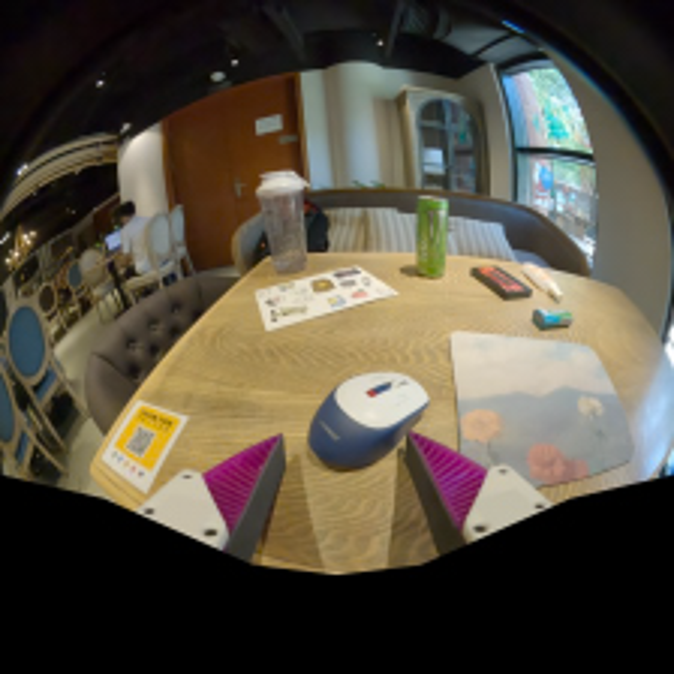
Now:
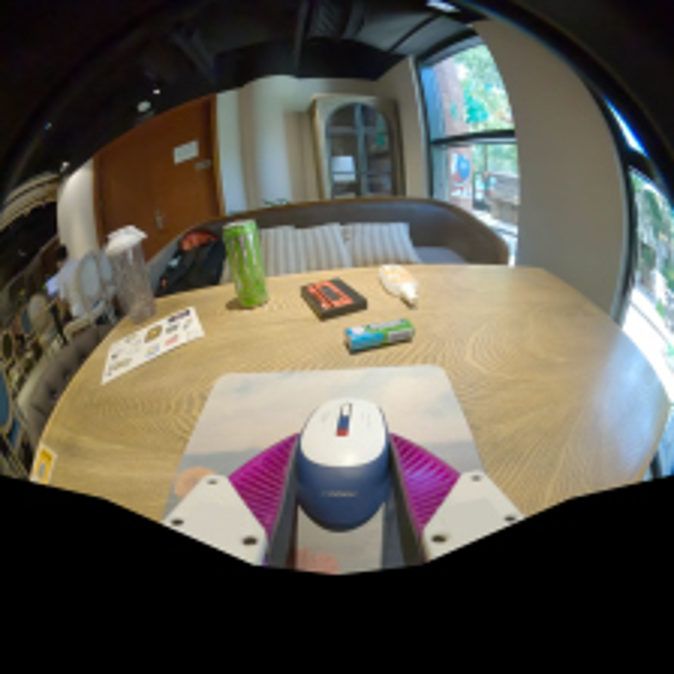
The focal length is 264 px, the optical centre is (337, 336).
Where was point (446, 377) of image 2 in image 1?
[596, 355]
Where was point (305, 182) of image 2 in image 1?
[392, 168]
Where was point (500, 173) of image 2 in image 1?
[580, 190]
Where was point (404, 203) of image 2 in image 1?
[499, 204]
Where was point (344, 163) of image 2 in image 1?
[434, 156]
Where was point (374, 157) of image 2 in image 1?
[458, 154]
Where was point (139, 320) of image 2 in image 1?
[287, 272]
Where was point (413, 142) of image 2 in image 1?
[499, 146]
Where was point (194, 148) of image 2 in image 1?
[278, 122]
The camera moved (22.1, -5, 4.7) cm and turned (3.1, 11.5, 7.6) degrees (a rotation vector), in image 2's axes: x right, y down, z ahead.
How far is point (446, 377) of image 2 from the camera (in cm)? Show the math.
Match in image 1: (596, 355)
Lens distortion: too large to triangulate
Depth ≈ 26.8 cm
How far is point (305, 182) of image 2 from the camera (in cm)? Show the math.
Match in image 1: (392, 168)
Lens distortion: too large to triangulate
Depth ≈ 254.2 cm
